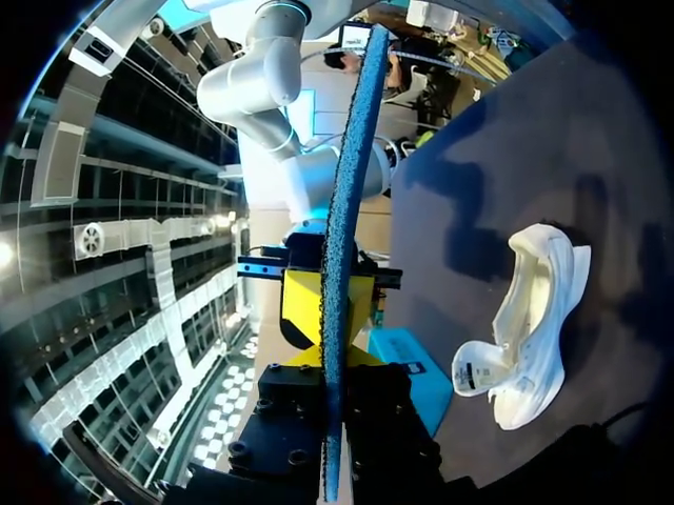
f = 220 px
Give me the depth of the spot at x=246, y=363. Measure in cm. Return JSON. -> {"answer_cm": 552.6}
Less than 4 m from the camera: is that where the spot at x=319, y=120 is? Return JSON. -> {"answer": true}
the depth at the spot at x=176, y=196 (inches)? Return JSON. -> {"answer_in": 157.6}
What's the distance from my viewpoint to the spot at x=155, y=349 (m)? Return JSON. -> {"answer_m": 2.977}
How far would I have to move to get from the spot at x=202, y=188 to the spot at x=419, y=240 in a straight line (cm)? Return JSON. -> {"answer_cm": 594.3}
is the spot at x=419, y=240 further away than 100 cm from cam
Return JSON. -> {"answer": false}
